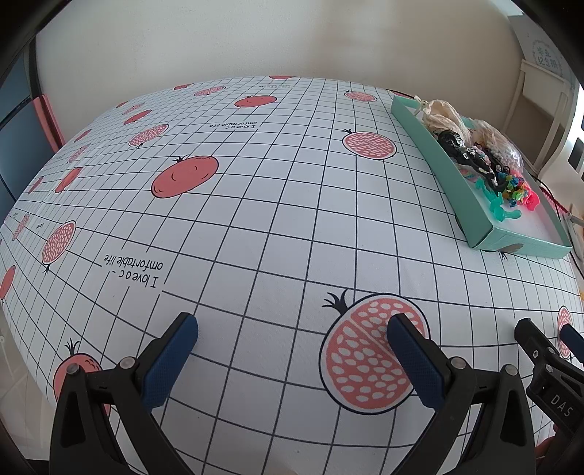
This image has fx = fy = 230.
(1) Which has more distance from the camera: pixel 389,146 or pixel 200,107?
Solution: pixel 200,107
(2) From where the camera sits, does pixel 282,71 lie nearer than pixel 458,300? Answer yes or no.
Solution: no
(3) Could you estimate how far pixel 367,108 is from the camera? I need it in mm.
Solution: 297 mm
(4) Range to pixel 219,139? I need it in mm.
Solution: 230 mm
